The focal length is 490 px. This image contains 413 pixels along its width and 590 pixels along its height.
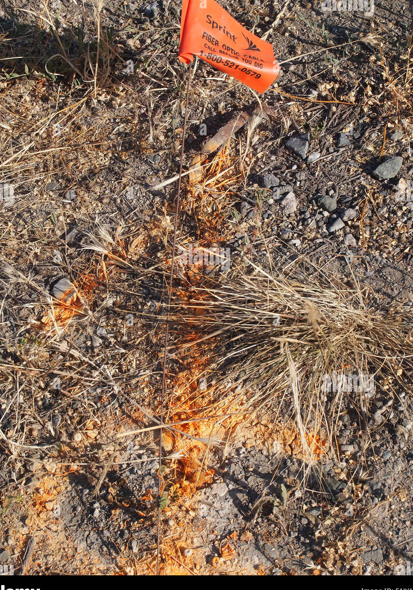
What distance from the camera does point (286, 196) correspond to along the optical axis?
2.48m

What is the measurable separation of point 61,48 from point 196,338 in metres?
1.84

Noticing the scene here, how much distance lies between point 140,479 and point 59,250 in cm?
116

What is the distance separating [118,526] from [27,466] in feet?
1.50

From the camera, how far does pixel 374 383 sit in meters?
2.12

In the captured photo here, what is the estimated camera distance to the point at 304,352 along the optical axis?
2085 mm

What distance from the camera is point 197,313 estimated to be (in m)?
2.25

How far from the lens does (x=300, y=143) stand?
2.58 m

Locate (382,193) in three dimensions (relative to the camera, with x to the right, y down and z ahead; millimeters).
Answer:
(900, -518, 2478)

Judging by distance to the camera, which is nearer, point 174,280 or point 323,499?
point 323,499

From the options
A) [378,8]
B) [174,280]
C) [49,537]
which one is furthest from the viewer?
[378,8]

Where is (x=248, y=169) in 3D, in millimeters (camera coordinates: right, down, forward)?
(224, -665, 2556)

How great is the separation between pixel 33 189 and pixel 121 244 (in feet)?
1.95

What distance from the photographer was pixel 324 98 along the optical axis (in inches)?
105

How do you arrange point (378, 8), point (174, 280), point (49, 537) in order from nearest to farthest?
point (49, 537), point (174, 280), point (378, 8)

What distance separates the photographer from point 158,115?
2.68 m

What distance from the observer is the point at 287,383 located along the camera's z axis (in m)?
2.07

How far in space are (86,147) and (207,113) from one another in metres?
0.70

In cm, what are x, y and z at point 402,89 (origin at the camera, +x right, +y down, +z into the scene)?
(107, -112, 264)

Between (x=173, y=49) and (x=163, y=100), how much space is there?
0.35 m

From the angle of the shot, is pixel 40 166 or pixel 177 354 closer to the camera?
pixel 177 354

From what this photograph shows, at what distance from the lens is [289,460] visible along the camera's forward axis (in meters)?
2.03

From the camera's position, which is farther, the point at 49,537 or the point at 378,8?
the point at 378,8
